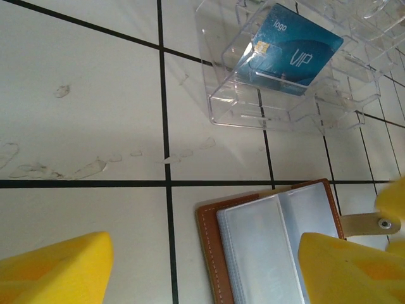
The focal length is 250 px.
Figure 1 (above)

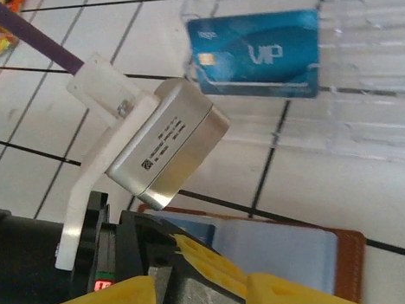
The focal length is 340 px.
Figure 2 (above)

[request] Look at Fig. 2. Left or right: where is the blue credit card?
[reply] right
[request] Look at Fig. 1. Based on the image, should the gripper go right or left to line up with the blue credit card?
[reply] right
